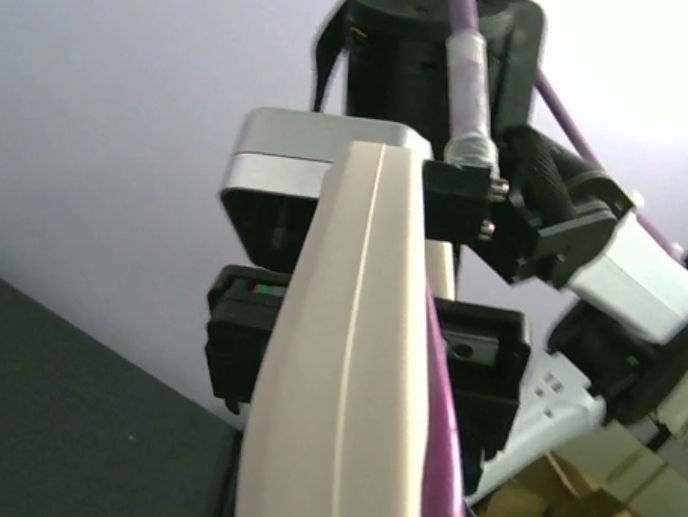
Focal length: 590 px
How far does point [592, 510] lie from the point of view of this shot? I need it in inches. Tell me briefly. The camera is 115.6 inches from point [592, 510].
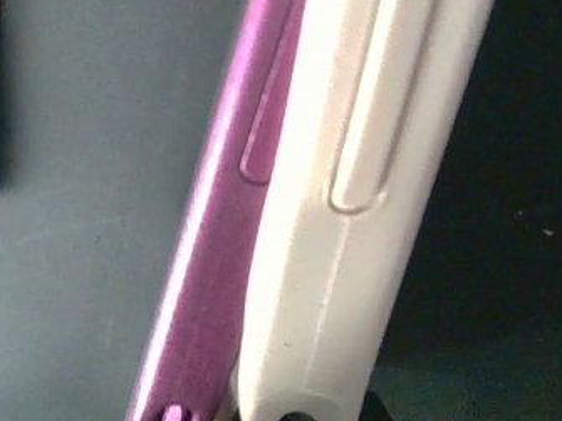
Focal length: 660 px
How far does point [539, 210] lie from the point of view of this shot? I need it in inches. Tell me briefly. The camera is 3.6 inches from point [539, 210].
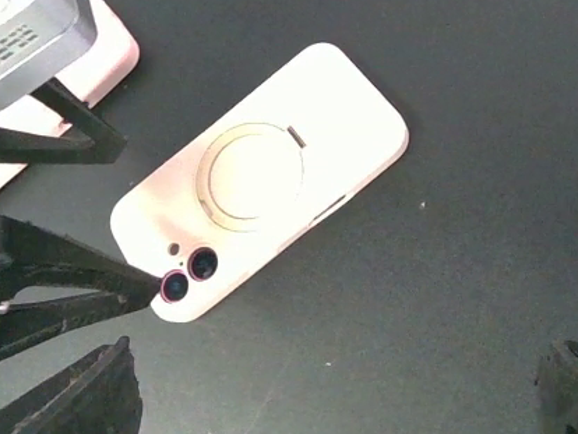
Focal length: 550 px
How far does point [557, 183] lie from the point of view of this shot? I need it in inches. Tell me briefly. The camera is 9.1 inches from point [557, 183].
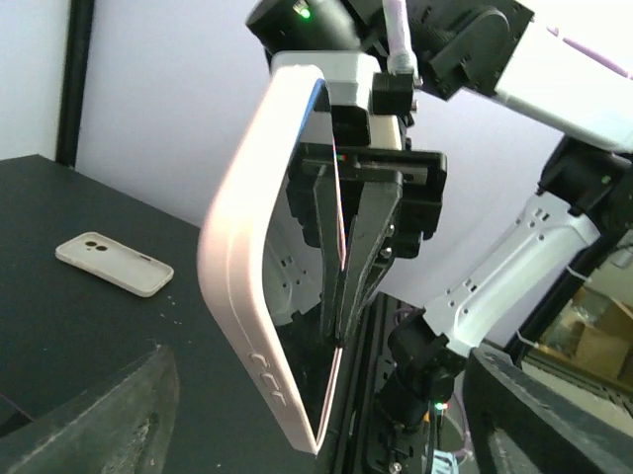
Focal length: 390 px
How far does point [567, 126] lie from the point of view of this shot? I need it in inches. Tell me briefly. The camera is 12.4 inches from point [567, 126].
